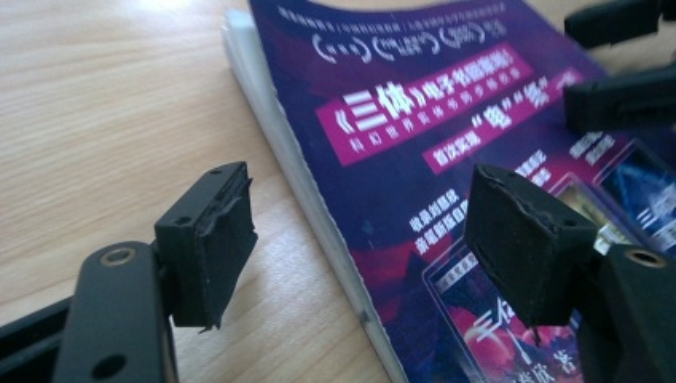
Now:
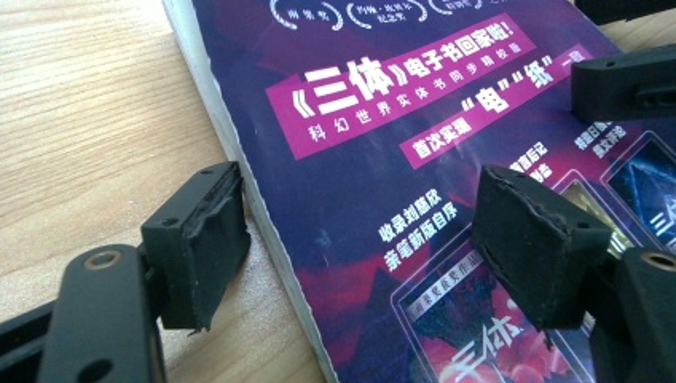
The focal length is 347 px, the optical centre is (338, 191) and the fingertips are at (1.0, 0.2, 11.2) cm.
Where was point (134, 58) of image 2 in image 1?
[200, 89]
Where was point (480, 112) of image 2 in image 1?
[488, 127]
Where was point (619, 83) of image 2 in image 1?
[603, 101]
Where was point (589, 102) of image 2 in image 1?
[580, 118]
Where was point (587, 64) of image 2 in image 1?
[575, 86]
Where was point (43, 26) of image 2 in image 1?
[128, 66]
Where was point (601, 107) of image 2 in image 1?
[591, 122]
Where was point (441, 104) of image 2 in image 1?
[454, 121]
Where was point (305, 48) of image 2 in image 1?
[342, 77]
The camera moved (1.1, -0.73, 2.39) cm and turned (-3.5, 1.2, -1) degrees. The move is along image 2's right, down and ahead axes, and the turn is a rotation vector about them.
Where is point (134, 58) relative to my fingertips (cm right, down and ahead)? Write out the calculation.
Match in image 1: (200, 89)
Lens distortion: small
With the camera's turn undone = (200, 89) rotated by (3.5, -1.2, 1) degrees = (191, 62)
Disparity in x = 191 - 134 = 57 px
Pixels from centre = 191 - 338 = -147 px
Depth = (focal length × move right - pixels from centre × move ahead) / disparity = (347 × 1.1 - (-147) × 2.39) / 57 = (381.7 - (-351.33)) / 57 = 733.03 / 57 = 12.9 cm
Right of the camera = (x - centre x) × depth / focal length = (134 - 338) × 12.9 / 347 = -7.6 cm
Down from the camera = (y - centre y) × depth / focal length = (58 - 191) × 12.9 / 347 = -4.9 cm
Offset = (right, down, depth) - fingertips = (-7.6, -4.9, 12.9) - (1.0, 0.2, 11.2) = (-8.6, -5.1, 1.7) cm
Between the fingers? no
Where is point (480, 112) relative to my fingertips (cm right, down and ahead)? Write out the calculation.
Match in image 1: (488, 127)
Lens distortion: small
With the camera's turn undone = (488, 127) rotated by (3.5, -1.2, 1) degrees = (483, 108)
Disparity in y = 108 - 112 = -4 px, too small to triangulate
Depth ≈ 12.9 cm
Right of the camera = (x - centre x) × depth / focal length = (480 - 338) × 12.9 / 347 = 5.3 cm
Down from the camera = (y - centre y) × depth / focal length = (112 - 191) × 12.9 / 347 = -2.9 cm
Offset = (right, down, depth) - fingertips = (5.3, -2.9, 12.9) - (1.0, 0.2, 11.2) = (4.3, -3.1, 1.7) cm
Between the fingers? no
